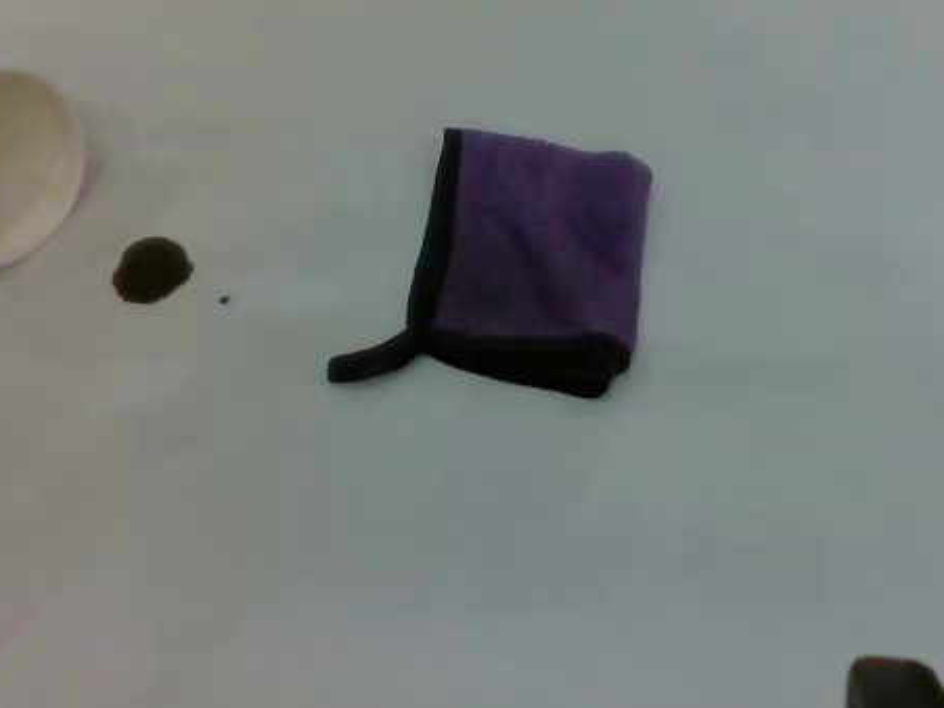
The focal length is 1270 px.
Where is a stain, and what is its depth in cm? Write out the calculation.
Position in the image: (151, 271)
Edge pixels: (116, 289), (185, 249)
Apparent size = sqrt((185 - 116)**2 + (289 - 249)**2) = 80 px
Physical size ~ 3.5 cm
Depth = focal length * physical size / apparent size = 1270 * 3.5 / 80 = 55.6 cm
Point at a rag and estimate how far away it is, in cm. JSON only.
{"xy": [534, 260], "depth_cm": 57.4}
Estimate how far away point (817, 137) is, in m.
0.61
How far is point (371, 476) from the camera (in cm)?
52.9
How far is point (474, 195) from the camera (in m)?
0.59
